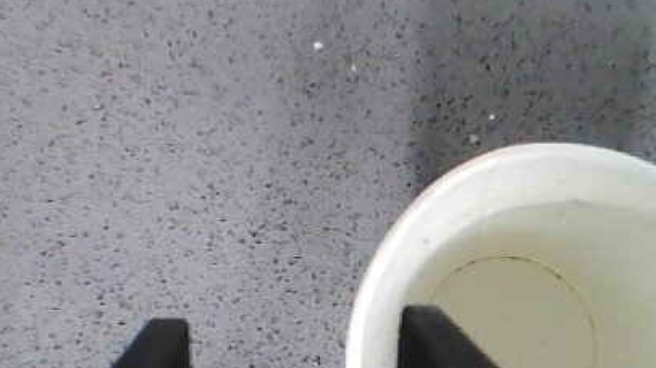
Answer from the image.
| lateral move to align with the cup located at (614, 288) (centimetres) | 9.4 to the right |
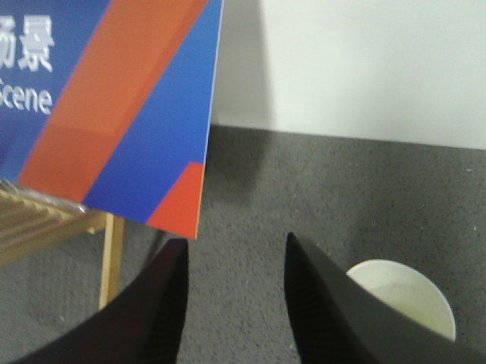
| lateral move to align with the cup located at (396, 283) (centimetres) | 13.3 to the right |
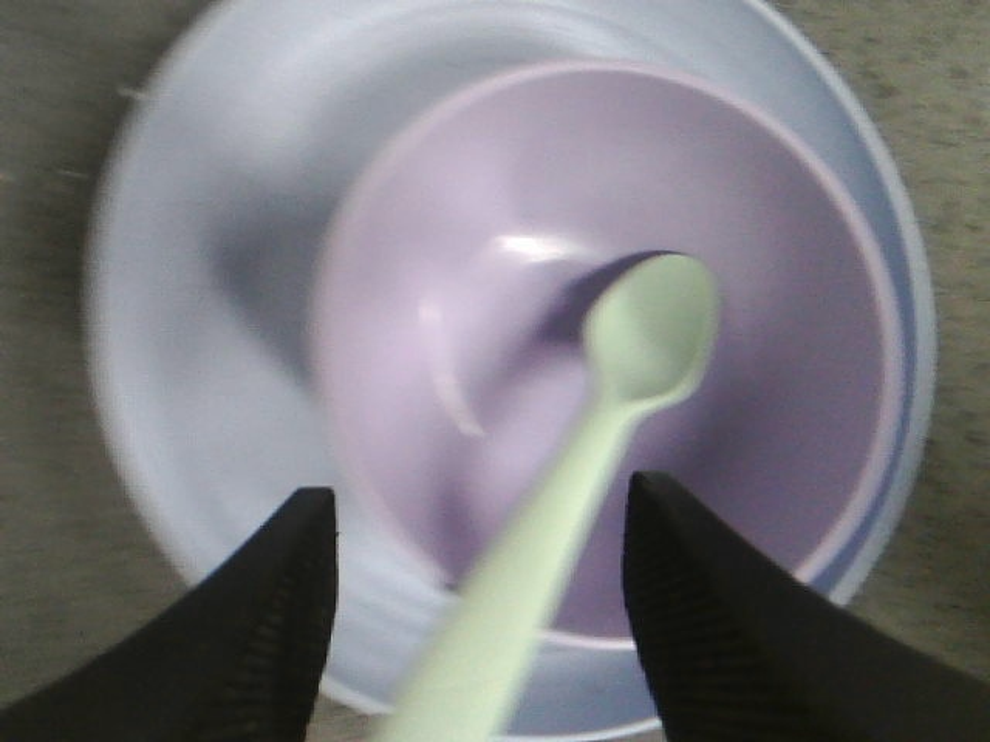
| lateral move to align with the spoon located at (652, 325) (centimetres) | 5.1 to the right |
